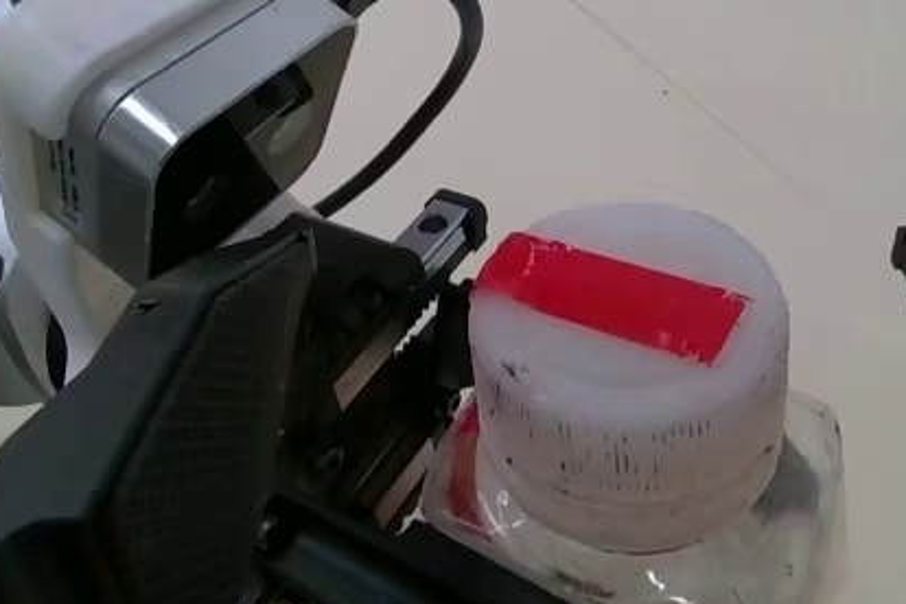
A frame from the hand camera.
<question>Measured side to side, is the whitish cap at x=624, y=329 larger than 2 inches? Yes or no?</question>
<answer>No.</answer>
